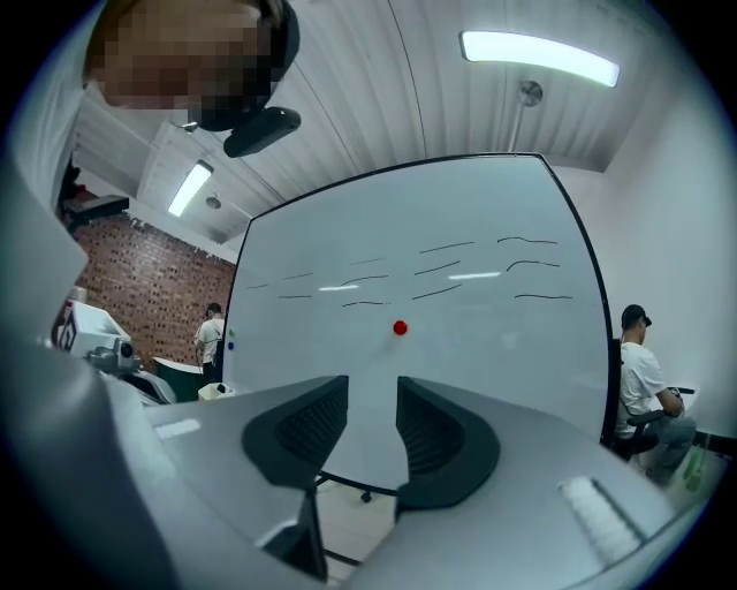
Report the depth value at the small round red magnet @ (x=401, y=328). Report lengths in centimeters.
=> 35 cm
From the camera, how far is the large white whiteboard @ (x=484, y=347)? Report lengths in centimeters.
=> 29 cm
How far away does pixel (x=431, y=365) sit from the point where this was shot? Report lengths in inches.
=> 12 in
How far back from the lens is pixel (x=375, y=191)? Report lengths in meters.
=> 0.48 m
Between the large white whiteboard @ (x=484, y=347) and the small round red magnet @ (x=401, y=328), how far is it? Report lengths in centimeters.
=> 17 cm
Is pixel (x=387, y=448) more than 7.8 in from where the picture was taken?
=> Yes
